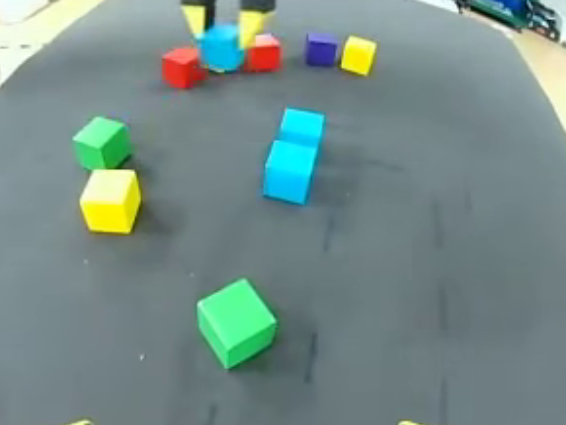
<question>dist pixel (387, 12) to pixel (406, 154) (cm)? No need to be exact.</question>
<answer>roughly 38 cm</answer>
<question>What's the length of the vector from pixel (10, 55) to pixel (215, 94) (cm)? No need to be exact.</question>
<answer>roughly 242 cm</answer>
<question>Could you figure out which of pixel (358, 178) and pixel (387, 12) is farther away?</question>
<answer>pixel (387, 12)</answer>
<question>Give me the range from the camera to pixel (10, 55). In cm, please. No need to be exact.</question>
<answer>roughly 199 cm</answer>
